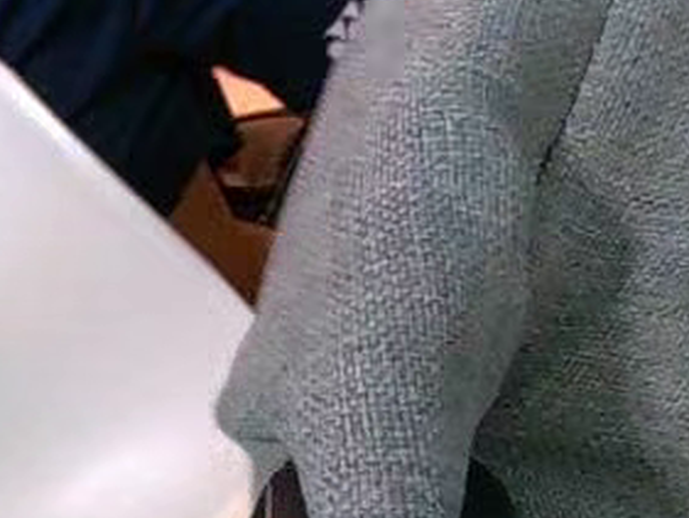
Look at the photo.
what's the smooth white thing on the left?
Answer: It looks like the top of a white table or desk.
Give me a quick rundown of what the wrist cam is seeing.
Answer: A grey woven fabric fills the middle and right of the view, with dark gripper tips at the bottom edge. A smooth white surface is on the left. Behind them there's some dark navy material and something brown that looks like an open cardboard box.
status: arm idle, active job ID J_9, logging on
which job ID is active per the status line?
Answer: The active job ID is J_9.
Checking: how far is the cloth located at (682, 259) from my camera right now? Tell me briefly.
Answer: Roughly 11.3 cm from the viewpoint.
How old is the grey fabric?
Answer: Can't tell from a photo.
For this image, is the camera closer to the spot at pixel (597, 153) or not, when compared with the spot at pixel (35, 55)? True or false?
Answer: true
